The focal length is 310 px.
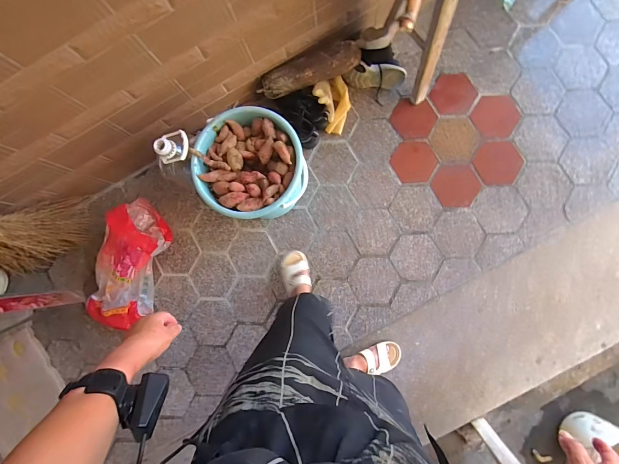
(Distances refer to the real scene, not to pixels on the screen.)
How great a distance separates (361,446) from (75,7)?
0.937m

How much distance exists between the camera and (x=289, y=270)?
1099 mm

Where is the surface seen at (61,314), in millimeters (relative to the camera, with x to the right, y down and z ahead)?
(-1001, 332, 1252)

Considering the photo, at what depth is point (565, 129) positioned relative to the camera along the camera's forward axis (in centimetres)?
116.9

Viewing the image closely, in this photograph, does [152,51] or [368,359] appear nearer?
[152,51]

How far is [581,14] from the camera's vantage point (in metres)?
1.232

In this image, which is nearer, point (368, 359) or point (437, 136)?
point (368, 359)

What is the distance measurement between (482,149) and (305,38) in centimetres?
76.7

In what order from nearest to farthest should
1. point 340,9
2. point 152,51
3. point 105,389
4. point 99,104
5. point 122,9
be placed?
point 105,389 → point 122,9 → point 152,51 → point 99,104 → point 340,9

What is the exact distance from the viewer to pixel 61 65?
743 mm

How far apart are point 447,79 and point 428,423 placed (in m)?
1.278

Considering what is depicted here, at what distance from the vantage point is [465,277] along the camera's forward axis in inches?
44.47

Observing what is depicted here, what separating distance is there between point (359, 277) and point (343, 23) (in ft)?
3.059

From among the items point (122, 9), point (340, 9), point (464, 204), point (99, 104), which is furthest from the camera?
point (464, 204)

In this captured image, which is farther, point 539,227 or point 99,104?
point 539,227

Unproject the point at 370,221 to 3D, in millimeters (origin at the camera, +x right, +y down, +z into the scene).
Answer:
(230, -38, 1178)

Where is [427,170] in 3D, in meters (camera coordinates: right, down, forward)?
(0.446, -0.233, 1.173)

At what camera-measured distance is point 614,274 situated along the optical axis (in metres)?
1.093

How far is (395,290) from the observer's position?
1.148 m

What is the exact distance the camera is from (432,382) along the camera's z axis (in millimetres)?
1103

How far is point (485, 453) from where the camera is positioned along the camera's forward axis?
115.7cm

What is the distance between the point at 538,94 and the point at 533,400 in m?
1.170

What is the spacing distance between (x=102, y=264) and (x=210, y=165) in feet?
1.973
